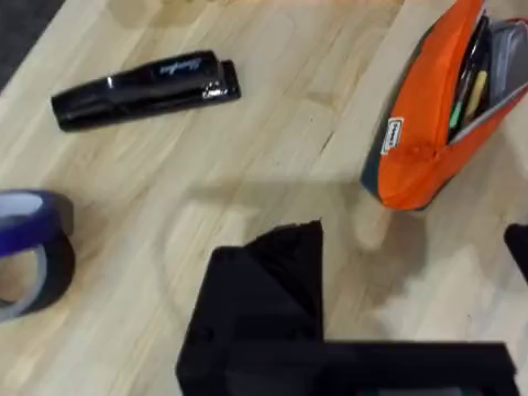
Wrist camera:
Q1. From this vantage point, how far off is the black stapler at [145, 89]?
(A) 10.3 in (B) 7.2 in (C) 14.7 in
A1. (C)

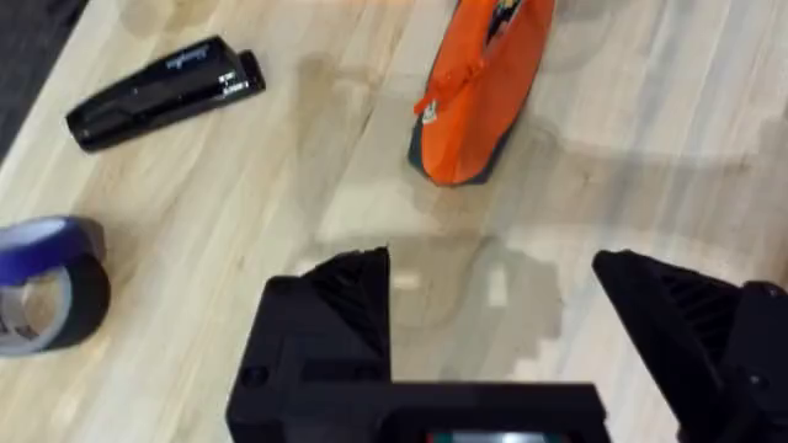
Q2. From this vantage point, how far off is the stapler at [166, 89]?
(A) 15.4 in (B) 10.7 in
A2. (A)

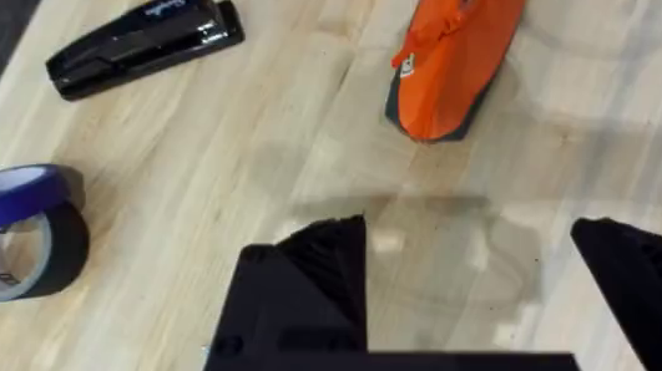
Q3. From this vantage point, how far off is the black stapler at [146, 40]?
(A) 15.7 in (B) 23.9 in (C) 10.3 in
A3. (A)

